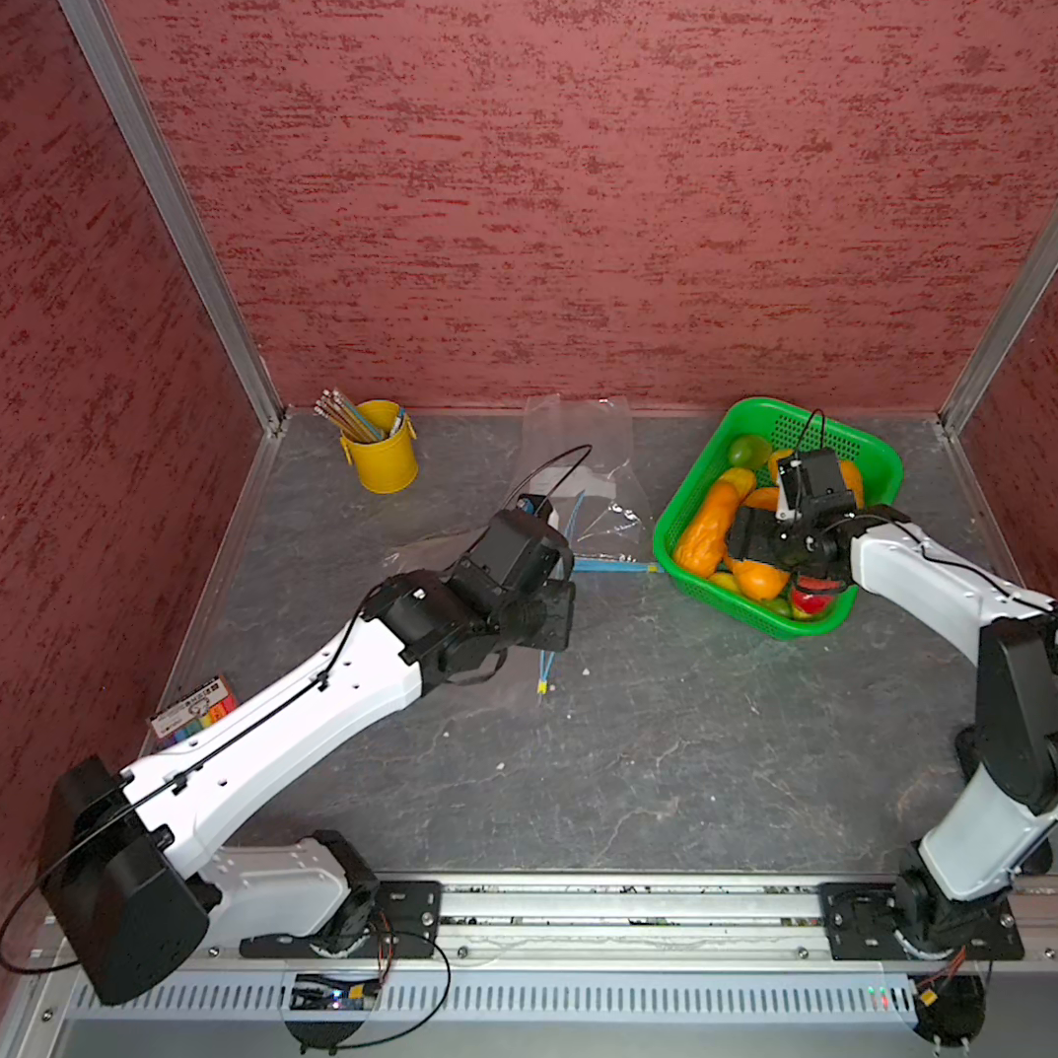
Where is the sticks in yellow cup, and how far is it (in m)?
(330, 403), 0.998 m
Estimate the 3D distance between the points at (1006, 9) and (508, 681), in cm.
97.4
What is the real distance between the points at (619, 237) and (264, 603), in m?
0.72
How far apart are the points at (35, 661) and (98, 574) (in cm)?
12.7
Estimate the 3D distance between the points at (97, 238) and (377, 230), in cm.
33.0
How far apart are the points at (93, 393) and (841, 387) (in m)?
1.08
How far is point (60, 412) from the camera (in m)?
0.77
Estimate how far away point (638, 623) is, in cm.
98.2
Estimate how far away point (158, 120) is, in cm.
88.2
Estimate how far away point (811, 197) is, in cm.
95.3
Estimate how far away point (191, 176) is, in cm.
94.1
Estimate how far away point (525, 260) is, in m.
1.03
